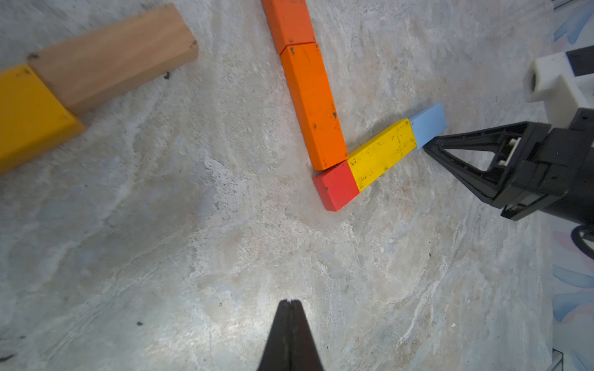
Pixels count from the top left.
[INFO] distance between the red square at [336, 189] and the natural wood bar at [114, 55]: 157 mm
[INFO] the red square at [336, 189] z-depth: 173 mm
[INFO] the spot at [148, 162] depth estimate: 125 mm
[INFO] the natural wood bar at [114, 55] z-depth: 108 mm
[INFO] farther object (the spot at [193, 307] | the spot at [90, 66]): The spot at [193, 307]
[INFO] camera depth of the spot at [131, 235]: 121 mm
[INFO] the spot at [69, 360] distance from viewpoint: 108 mm
[INFO] the spot at [47, 171] depth (from camera): 105 mm
